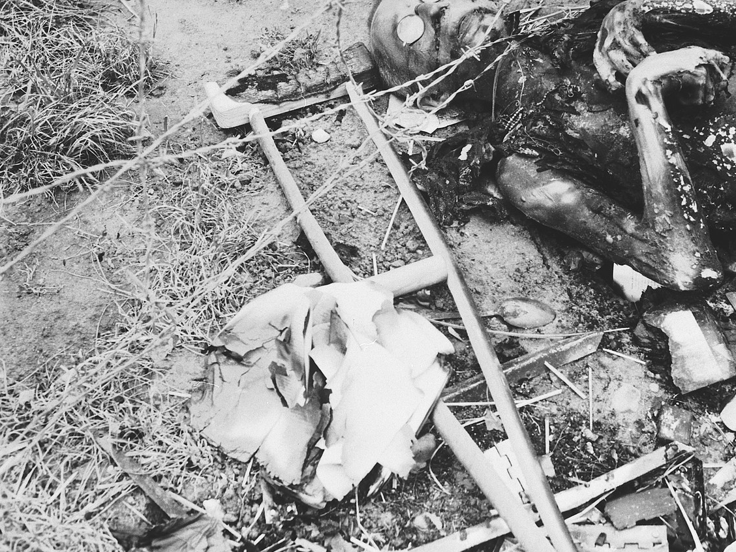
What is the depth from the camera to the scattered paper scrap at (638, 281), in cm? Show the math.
Edges: (614, 263), (656, 288)
Physical span across the view ≈ 18.2 cm
Apparent span = √((656 - 614)² + (288 - 263)²) = 49 px
Focal length ≈ 740 px
Depth = focal length × physical span / apparent span = 740 × 18.2 / 49 = 274.9 cm
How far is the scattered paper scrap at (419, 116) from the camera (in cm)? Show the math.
Edges: (388, 101), (463, 118)
Physical span across the view ≈ 34.1 cm
Apparent span = √((463 - 388)² + (118 - 101)²) = 77 px
Depth = focal length × physical span / apparent span = 740 × 34.1 / 77 = 327.7 cm
